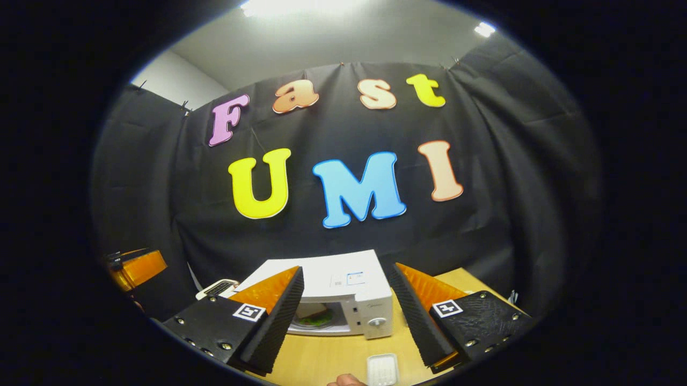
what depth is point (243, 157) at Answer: 66.0 cm
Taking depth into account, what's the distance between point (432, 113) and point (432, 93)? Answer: 16.9 cm
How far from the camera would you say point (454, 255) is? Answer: 63.1 cm
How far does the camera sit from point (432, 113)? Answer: 69.0 cm
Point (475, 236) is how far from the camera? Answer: 63.0 cm
